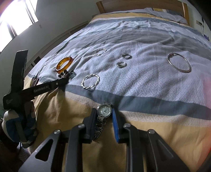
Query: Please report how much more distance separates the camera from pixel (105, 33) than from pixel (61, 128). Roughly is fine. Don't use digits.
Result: Twenty-three centimetres
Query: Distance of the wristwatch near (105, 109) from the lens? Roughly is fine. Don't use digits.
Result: Eleven centimetres
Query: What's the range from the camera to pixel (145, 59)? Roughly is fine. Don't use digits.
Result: Fifteen centimetres
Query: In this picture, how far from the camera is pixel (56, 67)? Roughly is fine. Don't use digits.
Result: Twenty-five centimetres
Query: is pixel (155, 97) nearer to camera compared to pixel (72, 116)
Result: Yes
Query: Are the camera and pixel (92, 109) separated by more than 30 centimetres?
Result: No
